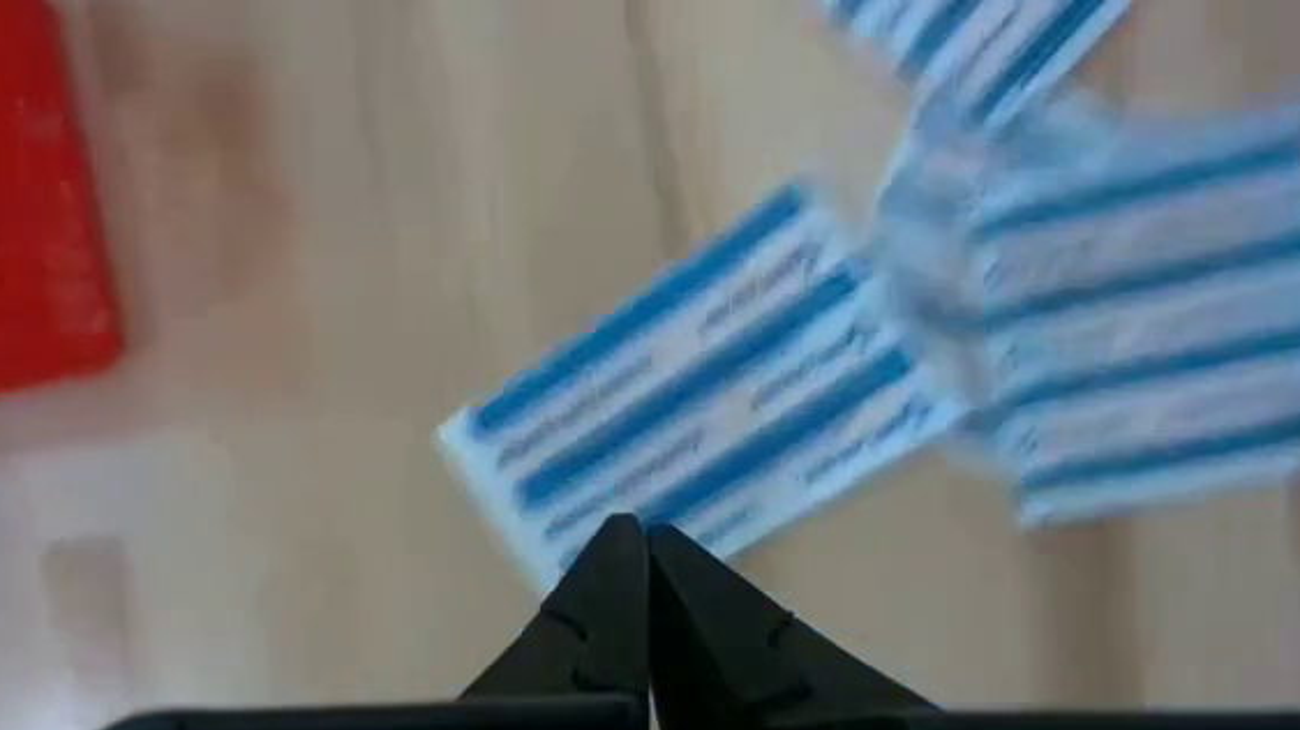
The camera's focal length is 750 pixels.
What width must the gripper clear to close on the blue-striped packet at (744, 391)?
1. 3.3 cm
2. 5.3 cm
2

How long is the blue-striped packet at (744, 391)?
1. 2.3 cm
2. 4.6 cm
3. 1.2 cm
4. 8.9 cm
4

What is the distance between the camera and the blue-striped packet at (744, 391)?
1. 28.9 cm
2. 14.7 cm
2

